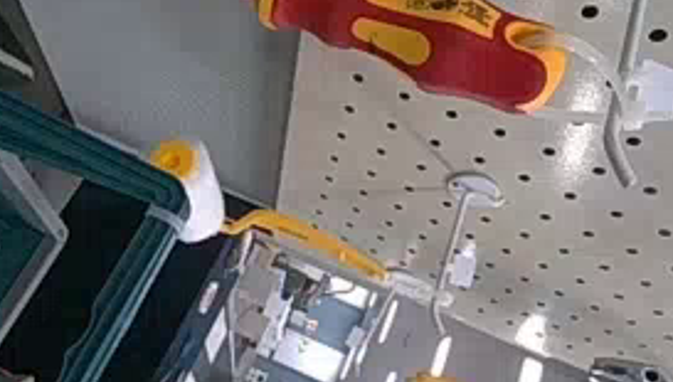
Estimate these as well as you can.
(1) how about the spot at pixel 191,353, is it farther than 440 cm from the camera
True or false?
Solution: False.
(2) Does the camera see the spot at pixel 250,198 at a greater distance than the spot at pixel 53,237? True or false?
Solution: True.
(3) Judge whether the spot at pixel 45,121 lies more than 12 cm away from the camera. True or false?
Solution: True.
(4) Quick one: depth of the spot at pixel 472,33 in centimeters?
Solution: Somewhere near 16.9 cm.
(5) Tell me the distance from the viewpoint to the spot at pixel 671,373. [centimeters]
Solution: Roughly 49.1 cm from the viewpoint.
